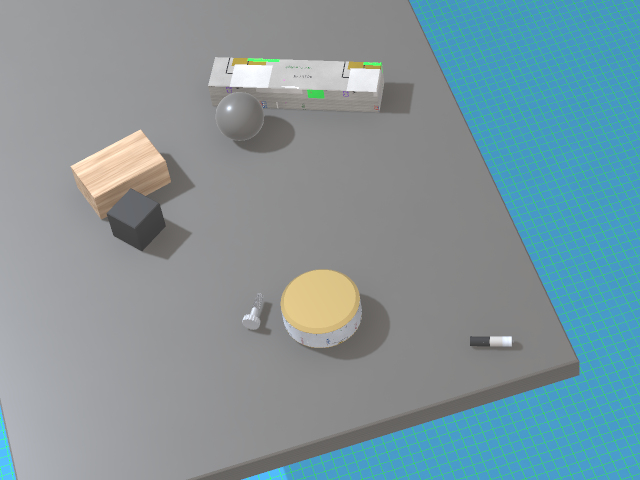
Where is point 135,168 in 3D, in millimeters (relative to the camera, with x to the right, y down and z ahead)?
(-210, -81, 2072)

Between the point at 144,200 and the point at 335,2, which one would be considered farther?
the point at 335,2

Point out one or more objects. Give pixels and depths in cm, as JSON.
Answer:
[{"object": "block", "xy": [120, 172], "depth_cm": 207.1}, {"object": "battery", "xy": [491, 341], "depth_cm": 191.0}]

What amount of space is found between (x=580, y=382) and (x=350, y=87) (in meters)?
0.92

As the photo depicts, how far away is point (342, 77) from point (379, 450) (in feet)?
2.83

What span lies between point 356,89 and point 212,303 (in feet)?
1.04

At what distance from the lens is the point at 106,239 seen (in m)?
2.06

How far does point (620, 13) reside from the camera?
3339 millimetres

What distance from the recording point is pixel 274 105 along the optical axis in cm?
215.5

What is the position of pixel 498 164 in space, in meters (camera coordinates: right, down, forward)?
(0.308, -0.130, 3.149)

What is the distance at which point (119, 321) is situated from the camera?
1.99 metres

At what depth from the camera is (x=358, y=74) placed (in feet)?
6.99

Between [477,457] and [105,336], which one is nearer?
[105,336]

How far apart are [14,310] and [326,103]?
437 millimetres

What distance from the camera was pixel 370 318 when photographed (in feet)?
6.42

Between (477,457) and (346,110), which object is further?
(477,457)

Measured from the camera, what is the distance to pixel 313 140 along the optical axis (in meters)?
2.12

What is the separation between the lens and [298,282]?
6.407ft
